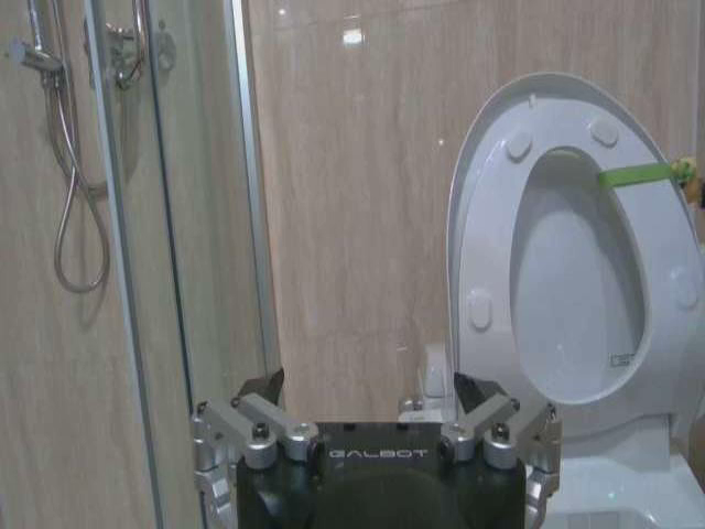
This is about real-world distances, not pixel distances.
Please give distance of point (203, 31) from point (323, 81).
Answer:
approx. 0.284 m
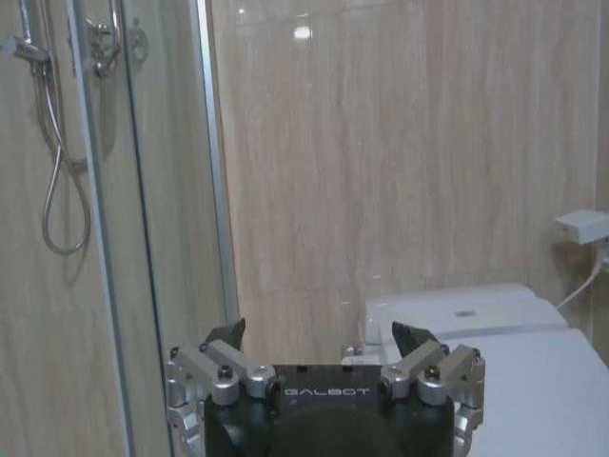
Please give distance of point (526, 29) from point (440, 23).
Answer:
approx. 0.239 m
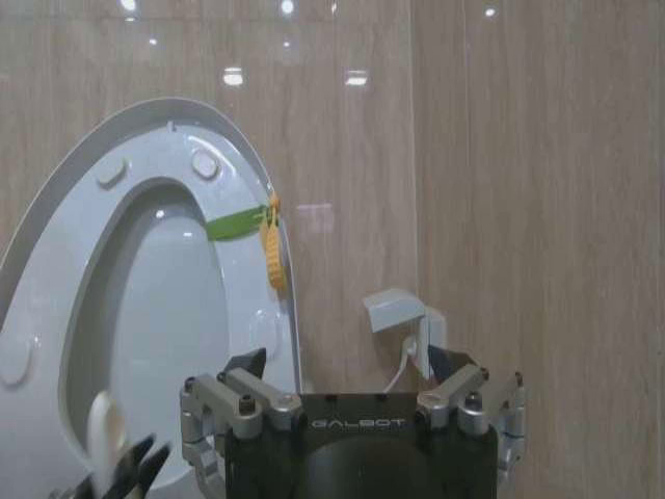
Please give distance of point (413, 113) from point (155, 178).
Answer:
approx. 0.582 m
